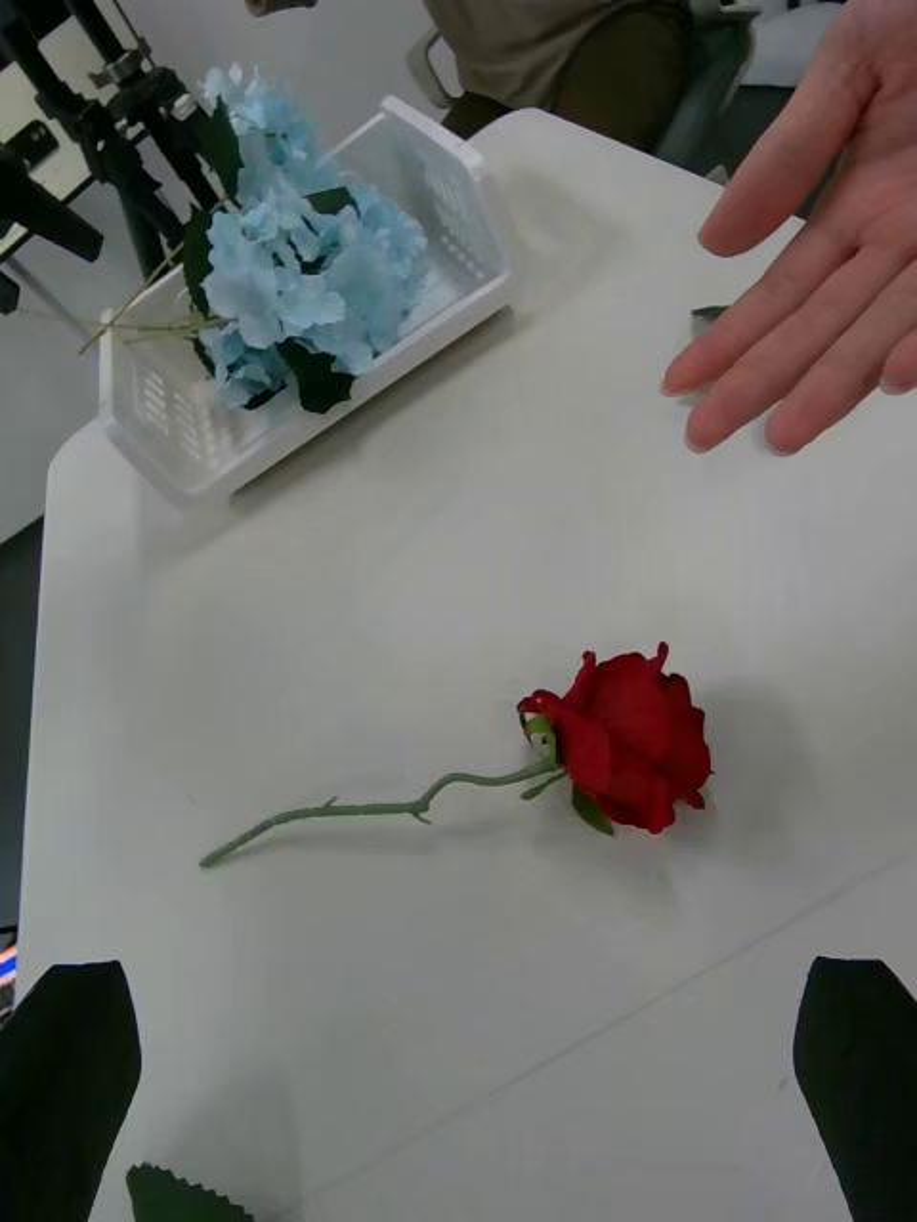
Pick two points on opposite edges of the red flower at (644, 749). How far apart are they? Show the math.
Real span ≈ 7.2 cm
Edges: (582, 665), (683, 800)
Apparent span = √((683 - 582)² + (800 - 665)²) = 169 px
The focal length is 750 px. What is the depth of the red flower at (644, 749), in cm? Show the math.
Distance = focal length × real span / apparent span = 750 × 7.2 / 169 = 32.0 cm
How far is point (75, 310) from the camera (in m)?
2.009
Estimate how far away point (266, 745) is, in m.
0.496
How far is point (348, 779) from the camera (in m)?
0.448
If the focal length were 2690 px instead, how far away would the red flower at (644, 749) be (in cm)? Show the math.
Distance = focal length × real span / apparent span = 2690 × 7.2 / 169 = 114.6 cm
